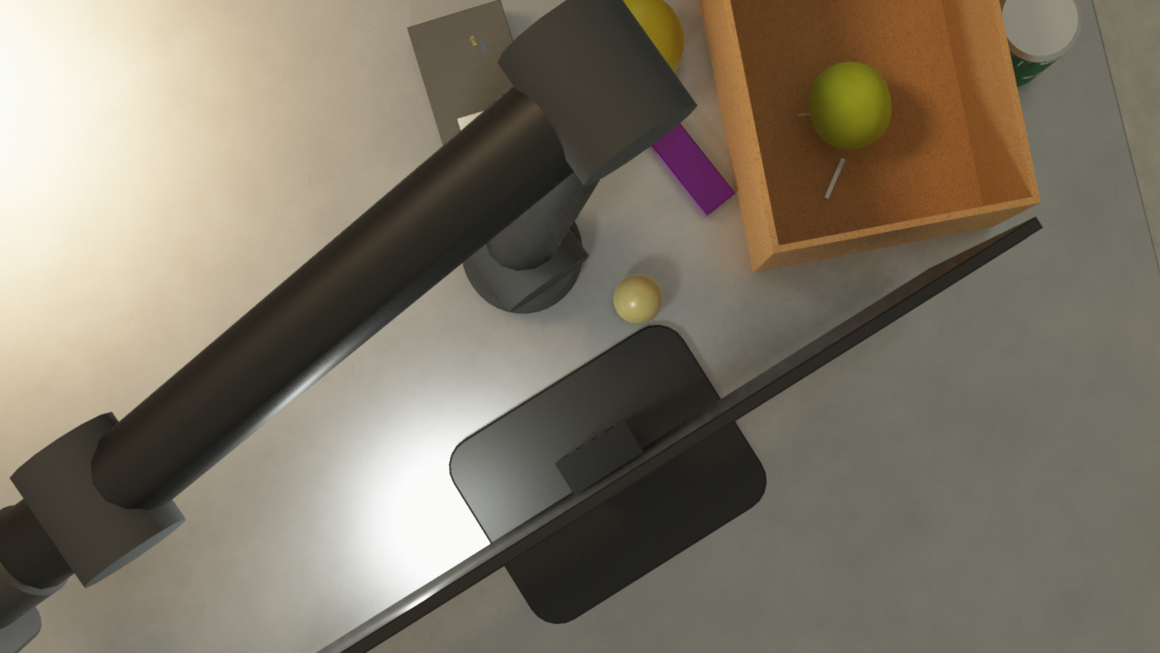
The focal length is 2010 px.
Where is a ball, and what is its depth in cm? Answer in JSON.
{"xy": [638, 298], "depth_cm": 160.0}
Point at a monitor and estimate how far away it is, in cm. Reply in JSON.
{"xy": [654, 508], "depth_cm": 162.1}
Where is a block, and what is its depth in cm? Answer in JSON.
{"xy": [693, 171], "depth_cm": 162.6}
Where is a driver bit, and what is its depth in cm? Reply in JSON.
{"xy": [834, 178], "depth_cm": 163.7}
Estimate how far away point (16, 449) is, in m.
1.63
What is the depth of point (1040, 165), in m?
1.65
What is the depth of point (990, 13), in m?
1.49
